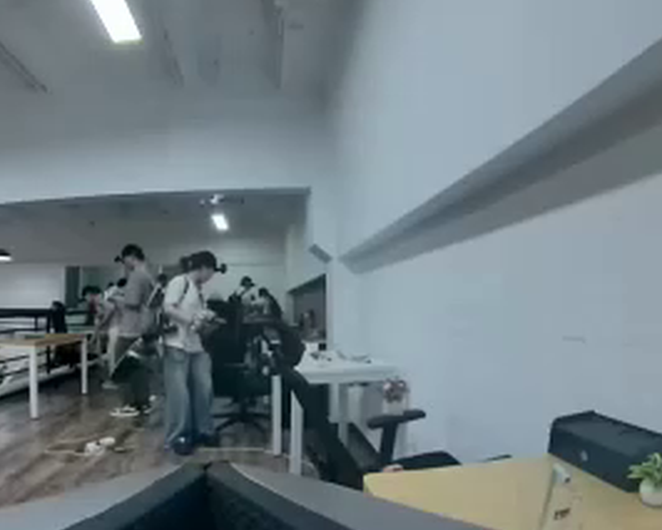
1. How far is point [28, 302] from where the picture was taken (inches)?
150.2in.
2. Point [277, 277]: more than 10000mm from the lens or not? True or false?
False.
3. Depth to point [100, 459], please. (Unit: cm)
201.0cm.
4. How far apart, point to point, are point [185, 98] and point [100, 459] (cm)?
305.4cm.
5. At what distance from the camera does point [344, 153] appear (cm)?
271.5cm.
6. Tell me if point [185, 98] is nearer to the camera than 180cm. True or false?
False.
